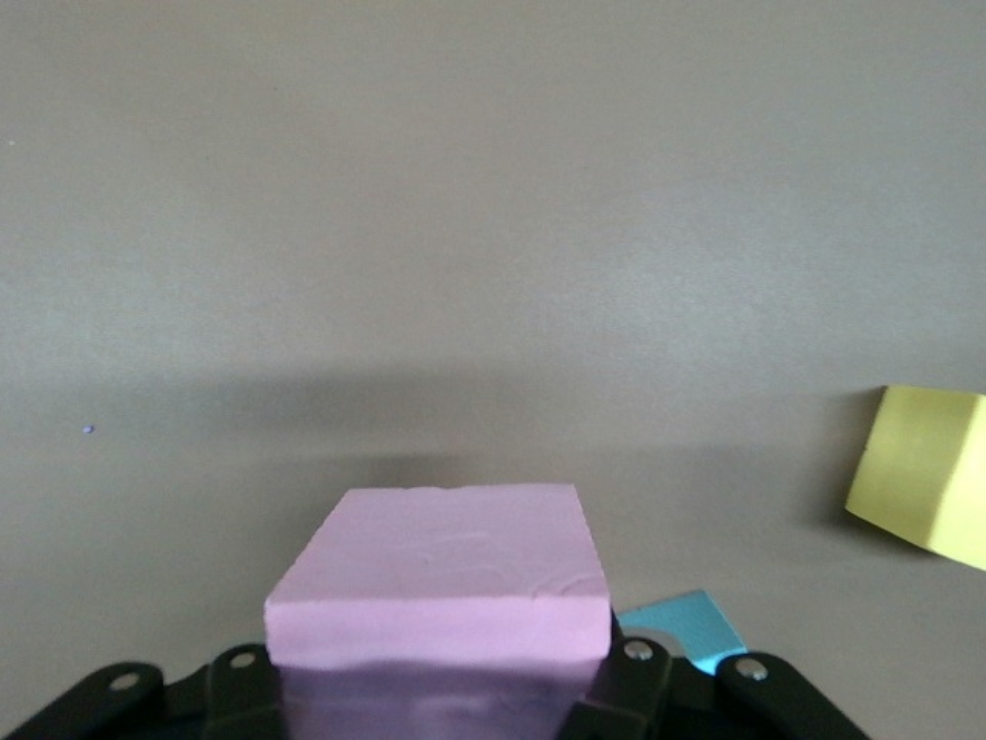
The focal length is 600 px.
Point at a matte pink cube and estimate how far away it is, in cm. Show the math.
Pixel: (478, 577)
Endpoints: (282, 579), (604, 579)
Span in the image = 604 - 282 = 322 px
Physical span ≈ 6.2 cm
Distance = focal length · physical span / span in the image = 600 · 6.2 / 322 = 11.6 cm
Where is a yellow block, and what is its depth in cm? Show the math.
Pixel: (918, 486)
Endpoints: (913, 541), (963, 393)
Span in the image = √((963 - 913)² + (541 - 393)²) = 156 px
Physical span ≈ 6.1 cm
Distance = focal length · physical span / span in the image = 600 · 6.1 / 156 = 23.5 cm
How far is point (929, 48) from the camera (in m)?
0.271
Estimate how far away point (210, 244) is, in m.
0.292
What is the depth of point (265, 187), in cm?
28.9
